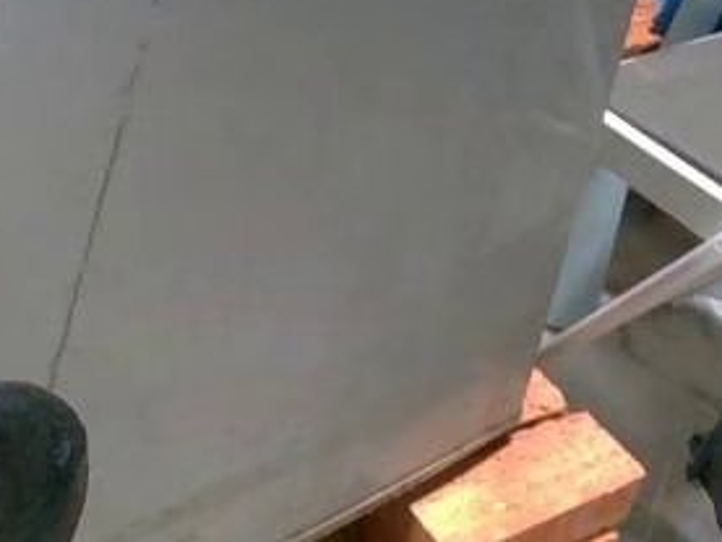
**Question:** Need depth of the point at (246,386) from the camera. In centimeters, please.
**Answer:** about 60.5 cm

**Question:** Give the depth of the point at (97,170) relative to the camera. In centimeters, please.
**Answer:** about 45.8 cm

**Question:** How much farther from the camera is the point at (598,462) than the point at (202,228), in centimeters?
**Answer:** about 37.0 cm

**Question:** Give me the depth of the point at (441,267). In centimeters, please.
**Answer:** about 67.3 cm

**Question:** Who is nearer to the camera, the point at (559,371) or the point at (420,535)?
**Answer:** the point at (420,535)

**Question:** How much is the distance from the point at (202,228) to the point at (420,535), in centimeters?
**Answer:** about 39.4 cm

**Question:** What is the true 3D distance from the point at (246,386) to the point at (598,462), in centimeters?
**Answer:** about 39.3 cm

